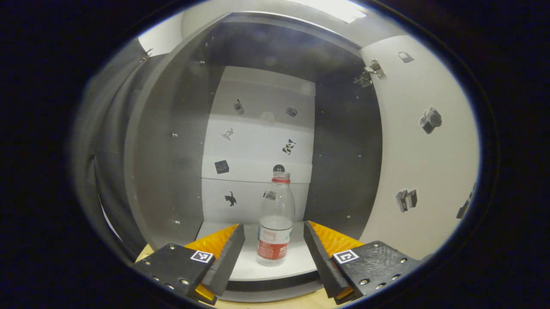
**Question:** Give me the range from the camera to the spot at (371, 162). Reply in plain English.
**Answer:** The depth of the spot at (371, 162) is 23.4 cm.

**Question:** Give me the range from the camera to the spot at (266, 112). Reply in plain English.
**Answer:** The depth of the spot at (266, 112) is 44.5 cm.

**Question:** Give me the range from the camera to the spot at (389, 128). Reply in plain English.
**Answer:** The depth of the spot at (389, 128) is 18.6 cm.

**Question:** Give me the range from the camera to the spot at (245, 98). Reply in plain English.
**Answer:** The depth of the spot at (245, 98) is 42.6 cm.

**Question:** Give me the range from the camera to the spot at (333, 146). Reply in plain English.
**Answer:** The depth of the spot at (333, 146) is 37.1 cm.

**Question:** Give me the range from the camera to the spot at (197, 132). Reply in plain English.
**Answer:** The depth of the spot at (197, 132) is 29.7 cm.

